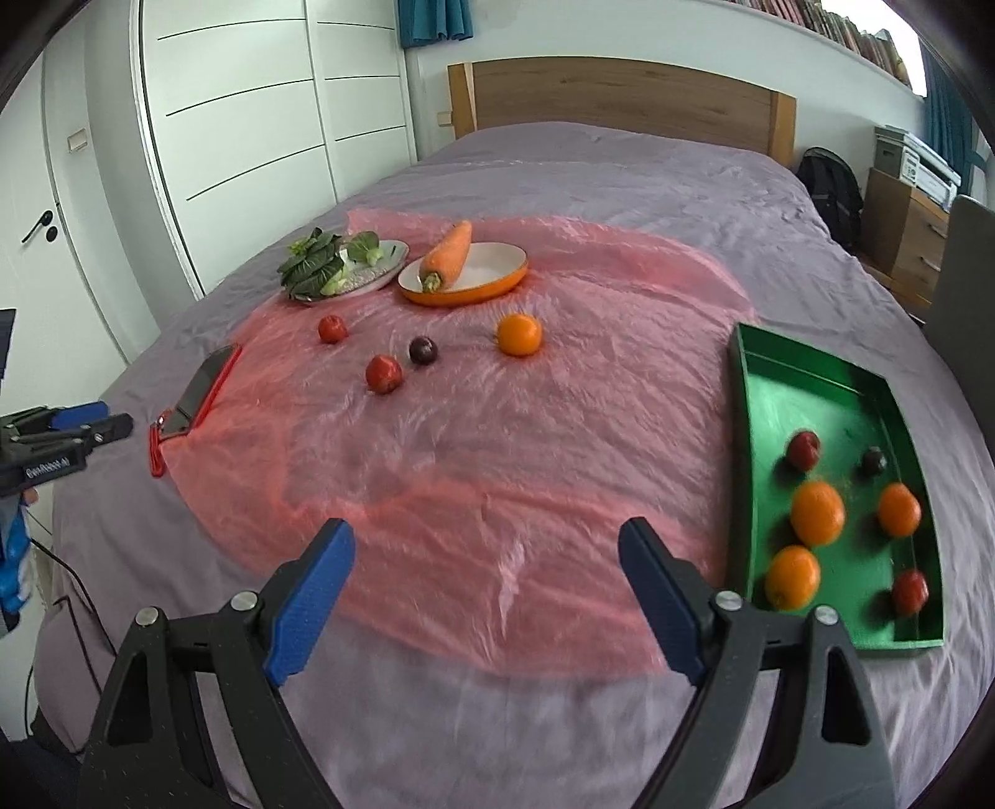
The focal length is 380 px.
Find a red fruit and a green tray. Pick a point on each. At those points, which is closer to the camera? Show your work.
Red fruit: pixel (385, 378), depth ≈ 32.5 cm
Green tray: pixel (789, 386), depth ≈ 29.2 cm
Depths: 29.2 < 32.5
Closer: green tray
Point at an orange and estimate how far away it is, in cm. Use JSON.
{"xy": [793, 580], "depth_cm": 15.0}
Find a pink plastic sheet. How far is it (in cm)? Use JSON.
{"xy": [485, 487], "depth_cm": 24.3}
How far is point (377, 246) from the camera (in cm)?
58.0
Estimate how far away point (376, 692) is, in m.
0.162
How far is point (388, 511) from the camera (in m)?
0.239
